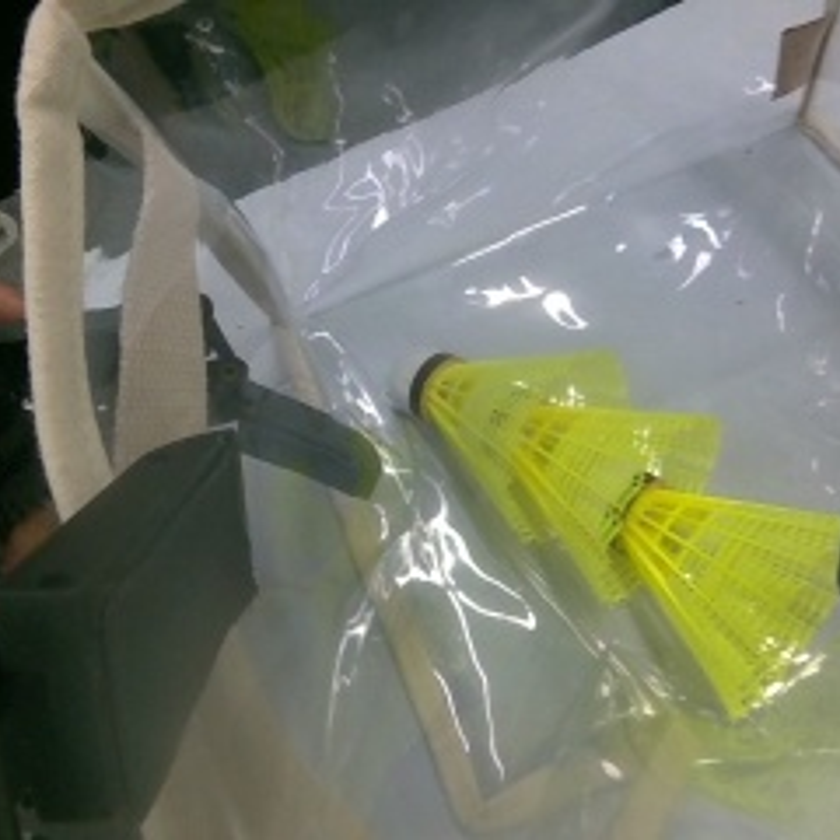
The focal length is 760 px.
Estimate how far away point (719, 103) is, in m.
0.336
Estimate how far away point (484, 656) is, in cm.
24.5
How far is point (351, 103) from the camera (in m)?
0.374
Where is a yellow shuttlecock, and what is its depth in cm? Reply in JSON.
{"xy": [729, 558], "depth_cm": 21.0}
